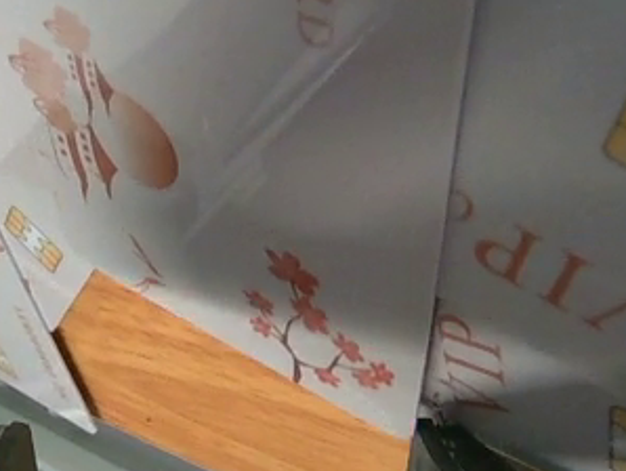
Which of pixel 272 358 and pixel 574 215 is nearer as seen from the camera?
pixel 574 215

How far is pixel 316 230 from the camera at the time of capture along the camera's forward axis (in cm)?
8.3

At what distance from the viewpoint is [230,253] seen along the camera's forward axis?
0.312 ft

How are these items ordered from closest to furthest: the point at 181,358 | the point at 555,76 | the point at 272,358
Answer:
1. the point at 555,76
2. the point at 272,358
3. the point at 181,358

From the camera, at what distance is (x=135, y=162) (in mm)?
94

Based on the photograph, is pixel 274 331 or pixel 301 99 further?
pixel 274 331

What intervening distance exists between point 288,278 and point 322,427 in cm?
3.3

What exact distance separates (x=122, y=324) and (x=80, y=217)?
28 mm

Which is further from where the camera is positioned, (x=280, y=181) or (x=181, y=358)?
(x=181, y=358)

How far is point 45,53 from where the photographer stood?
0.090 m

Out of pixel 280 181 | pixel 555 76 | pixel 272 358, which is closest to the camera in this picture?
pixel 555 76

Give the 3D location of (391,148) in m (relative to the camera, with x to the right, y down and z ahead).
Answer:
(0.006, -0.007, 0.071)

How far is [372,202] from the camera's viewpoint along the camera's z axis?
7.6 cm

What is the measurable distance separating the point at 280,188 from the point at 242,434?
6.3 centimetres

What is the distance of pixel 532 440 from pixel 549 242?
28 mm

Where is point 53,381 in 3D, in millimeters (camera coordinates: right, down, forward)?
(-52, 29, 163)

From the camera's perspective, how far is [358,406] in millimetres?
101

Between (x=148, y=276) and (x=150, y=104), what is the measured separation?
0.032 m

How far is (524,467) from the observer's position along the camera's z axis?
9.2cm

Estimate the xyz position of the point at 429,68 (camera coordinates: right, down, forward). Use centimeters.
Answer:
(0.9, -1.3, 6.3)

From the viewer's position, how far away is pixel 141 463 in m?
0.191

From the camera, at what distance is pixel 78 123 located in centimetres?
9.5
